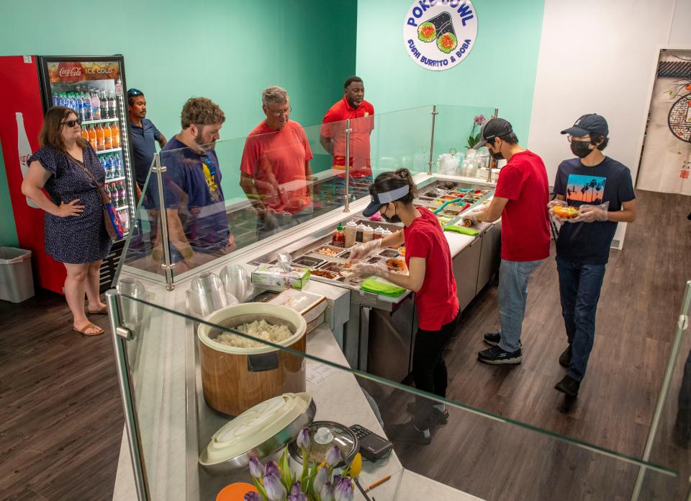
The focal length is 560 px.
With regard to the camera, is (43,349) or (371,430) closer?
(371,430)

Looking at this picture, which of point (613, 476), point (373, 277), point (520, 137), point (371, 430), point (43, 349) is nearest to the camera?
point (613, 476)

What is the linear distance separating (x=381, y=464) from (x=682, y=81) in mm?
8306

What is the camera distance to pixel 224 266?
120 inches

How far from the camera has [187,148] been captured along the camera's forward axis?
2.97m

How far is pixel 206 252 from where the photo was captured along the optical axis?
318 cm

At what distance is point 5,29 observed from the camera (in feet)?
15.2

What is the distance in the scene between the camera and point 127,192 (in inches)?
216

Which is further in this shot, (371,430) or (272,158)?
(272,158)

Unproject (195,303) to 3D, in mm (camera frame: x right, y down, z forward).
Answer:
(-717, 255, 2672)

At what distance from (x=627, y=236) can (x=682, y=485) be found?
6.89 meters

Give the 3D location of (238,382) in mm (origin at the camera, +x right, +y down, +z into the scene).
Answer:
(-310, 383, 1624)

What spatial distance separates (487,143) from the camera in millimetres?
3797

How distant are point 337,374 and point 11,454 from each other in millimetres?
2711

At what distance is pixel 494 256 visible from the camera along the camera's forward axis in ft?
17.1

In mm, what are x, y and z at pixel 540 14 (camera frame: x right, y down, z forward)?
(2225, -2698, 6391)

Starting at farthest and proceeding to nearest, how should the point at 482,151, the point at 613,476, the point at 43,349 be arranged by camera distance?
the point at 482,151 > the point at 43,349 > the point at 613,476

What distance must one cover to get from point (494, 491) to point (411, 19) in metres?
6.80

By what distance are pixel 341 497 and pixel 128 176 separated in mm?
4845

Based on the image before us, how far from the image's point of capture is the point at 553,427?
11.1 feet

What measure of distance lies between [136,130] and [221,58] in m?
1.85

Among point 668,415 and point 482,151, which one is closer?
point 668,415

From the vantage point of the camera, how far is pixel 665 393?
1.52 meters
